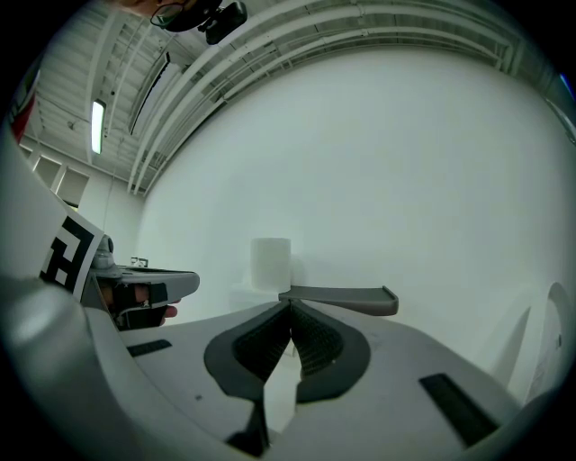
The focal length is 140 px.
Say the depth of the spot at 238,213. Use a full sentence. The distance from the camera to the spot at 238,213 is 445 mm.
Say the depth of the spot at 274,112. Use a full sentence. The distance from the camera to the spot at 274,112 is 535 mm.
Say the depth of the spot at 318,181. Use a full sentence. The distance from the camera to the spot at 318,181 is 336 mm.
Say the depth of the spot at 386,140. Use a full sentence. The distance from the camera to the spot at 386,140 is 275 mm.
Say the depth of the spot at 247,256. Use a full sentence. The distance from the camera to the spot at 247,256 is 383 mm.
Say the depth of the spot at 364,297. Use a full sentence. The distance from the camera to the spot at 364,297 is 182 mm.
